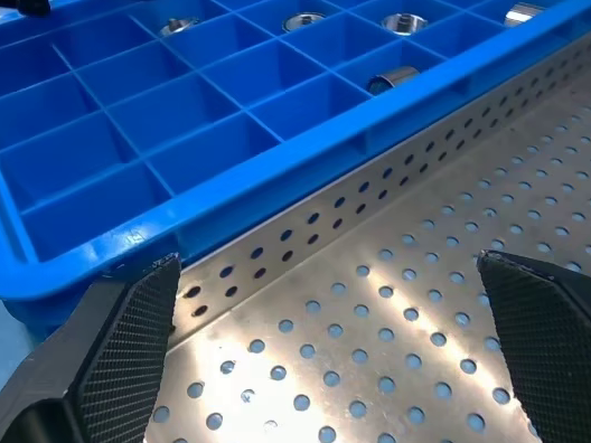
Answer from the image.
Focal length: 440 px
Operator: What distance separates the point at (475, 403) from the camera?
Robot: 17.9 cm
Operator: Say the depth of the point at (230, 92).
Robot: 27.5 cm
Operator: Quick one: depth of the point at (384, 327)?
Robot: 20.1 cm
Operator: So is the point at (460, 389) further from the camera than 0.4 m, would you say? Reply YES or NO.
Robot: NO
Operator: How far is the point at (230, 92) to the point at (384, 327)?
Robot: 16.9 cm
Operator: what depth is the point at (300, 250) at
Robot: 21.4 cm
